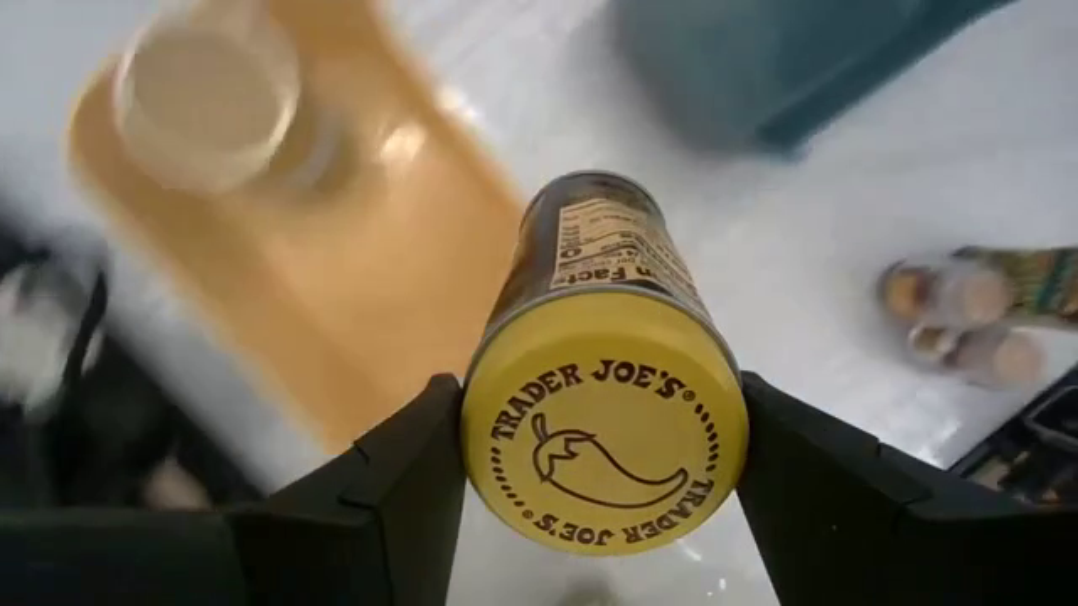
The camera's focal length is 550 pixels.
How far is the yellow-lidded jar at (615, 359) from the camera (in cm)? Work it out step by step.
Real span ~ 4.5 cm
Edge pixels: (461, 436), (706, 315)
Span in pixels = sqrt((706 - 461)**2 + (436 - 315)**2) = 273 px
Depth = focal length * real span / span in pixels = 550 * 4.5 / 273 = 9.1 cm
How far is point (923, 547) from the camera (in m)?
0.05
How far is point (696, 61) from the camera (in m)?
0.32
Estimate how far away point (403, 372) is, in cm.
31.3
